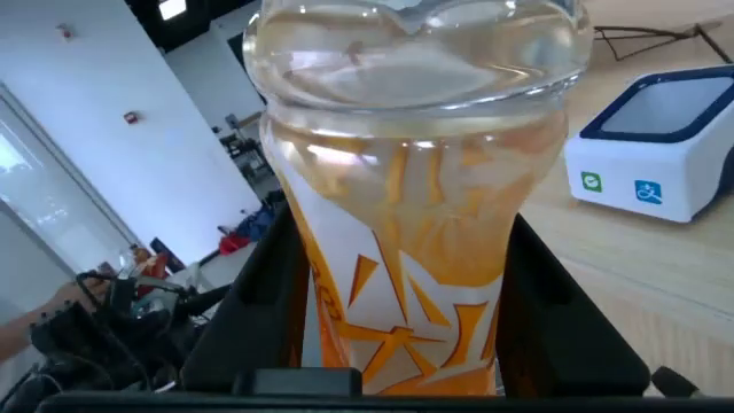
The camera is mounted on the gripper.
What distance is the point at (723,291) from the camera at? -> 21.2 centimeters
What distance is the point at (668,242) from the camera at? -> 25.4 centimeters
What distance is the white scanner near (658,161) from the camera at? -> 24.5 centimeters
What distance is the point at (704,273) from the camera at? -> 22.6 centimeters
